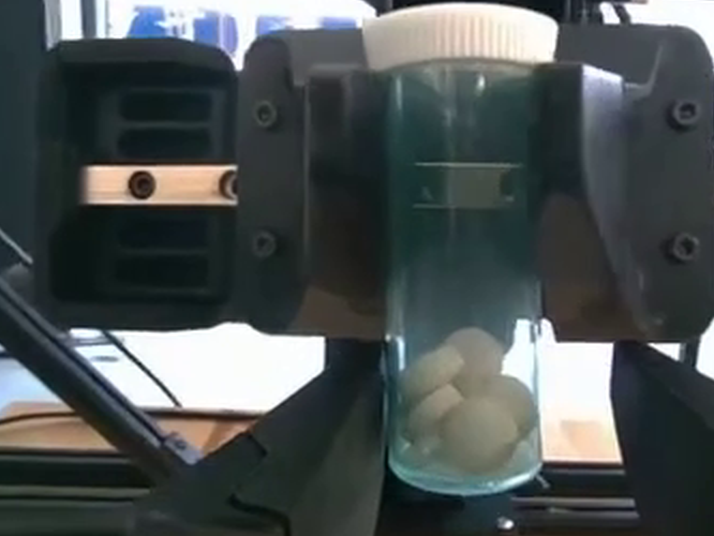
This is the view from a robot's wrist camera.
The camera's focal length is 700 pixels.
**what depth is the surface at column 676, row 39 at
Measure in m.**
0.109 m.

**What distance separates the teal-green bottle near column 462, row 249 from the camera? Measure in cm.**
9.4 cm.

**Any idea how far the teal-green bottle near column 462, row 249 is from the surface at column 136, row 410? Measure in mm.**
410 mm.

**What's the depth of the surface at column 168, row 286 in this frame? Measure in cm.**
14.7 cm.

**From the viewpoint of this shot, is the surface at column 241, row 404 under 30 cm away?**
No.

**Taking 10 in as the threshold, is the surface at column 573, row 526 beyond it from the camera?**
Yes.

